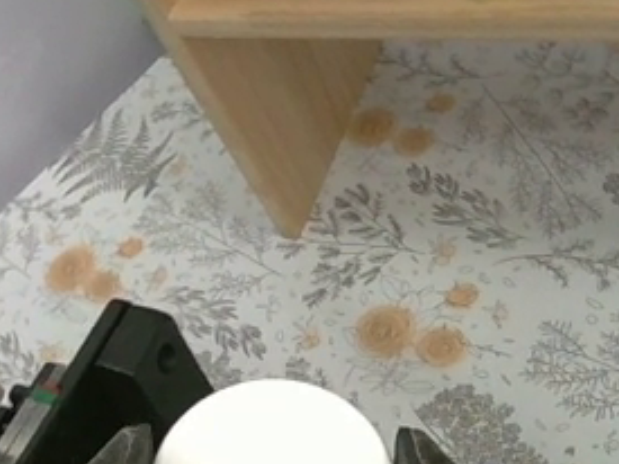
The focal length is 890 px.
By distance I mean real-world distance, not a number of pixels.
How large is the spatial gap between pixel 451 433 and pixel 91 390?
1.144 ft

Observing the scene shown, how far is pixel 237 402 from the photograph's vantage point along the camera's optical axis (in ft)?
0.473

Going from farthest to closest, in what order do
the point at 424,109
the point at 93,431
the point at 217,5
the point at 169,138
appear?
1. the point at 169,138
2. the point at 424,109
3. the point at 217,5
4. the point at 93,431

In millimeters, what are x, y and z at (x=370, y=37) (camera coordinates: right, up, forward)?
(29, 94, 447)

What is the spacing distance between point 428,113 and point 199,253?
0.667ft

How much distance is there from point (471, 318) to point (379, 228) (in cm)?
10.4

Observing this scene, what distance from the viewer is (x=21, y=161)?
0.821 metres

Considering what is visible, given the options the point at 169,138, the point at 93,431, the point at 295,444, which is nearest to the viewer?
the point at 295,444

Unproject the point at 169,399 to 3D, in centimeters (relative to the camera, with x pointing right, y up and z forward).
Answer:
(-3.6, -4.4, 22.6)

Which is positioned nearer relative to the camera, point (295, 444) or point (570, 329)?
point (295, 444)

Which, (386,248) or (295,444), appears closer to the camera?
(295,444)

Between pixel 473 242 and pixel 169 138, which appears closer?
pixel 473 242

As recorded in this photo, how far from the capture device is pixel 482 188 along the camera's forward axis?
0.627 meters

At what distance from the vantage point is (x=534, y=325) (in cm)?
55.1

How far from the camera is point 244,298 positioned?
64.0cm

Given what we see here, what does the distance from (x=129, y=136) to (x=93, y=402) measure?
0.591 metres

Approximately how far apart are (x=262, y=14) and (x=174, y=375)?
0.282 metres

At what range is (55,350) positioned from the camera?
671 mm

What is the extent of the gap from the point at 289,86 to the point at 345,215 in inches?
4.04

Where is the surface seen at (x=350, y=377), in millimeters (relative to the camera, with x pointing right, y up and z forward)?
(26, -95, 572)

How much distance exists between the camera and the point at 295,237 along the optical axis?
2.153ft

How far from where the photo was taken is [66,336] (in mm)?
675

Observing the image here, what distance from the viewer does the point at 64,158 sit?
802mm
